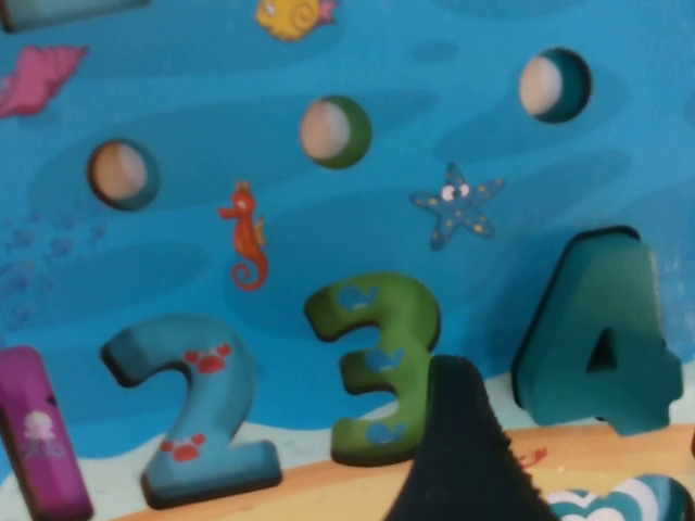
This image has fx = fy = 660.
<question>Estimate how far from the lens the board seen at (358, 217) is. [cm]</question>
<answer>12.4cm.</answer>
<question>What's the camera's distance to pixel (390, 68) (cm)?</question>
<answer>11.8cm.</answer>
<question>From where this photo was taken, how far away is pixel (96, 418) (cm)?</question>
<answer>13.2cm.</answer>
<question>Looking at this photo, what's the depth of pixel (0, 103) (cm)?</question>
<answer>11.7cm.</answer>
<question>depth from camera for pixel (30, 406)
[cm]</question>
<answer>13.0cm.</answer>
